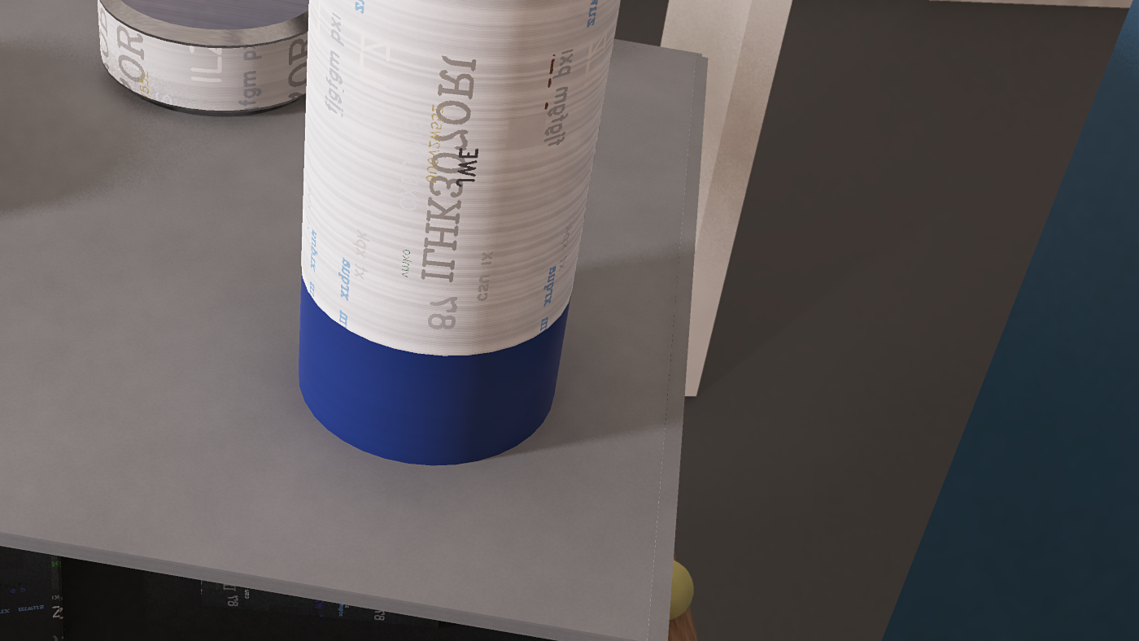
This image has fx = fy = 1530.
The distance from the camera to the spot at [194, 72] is 536 mm.
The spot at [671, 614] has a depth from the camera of 978 mm.
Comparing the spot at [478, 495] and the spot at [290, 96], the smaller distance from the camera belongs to the spot at [478, 495].
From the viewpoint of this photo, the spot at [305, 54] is 553 mm away.
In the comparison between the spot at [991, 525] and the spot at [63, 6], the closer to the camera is the spot at [63, 6].
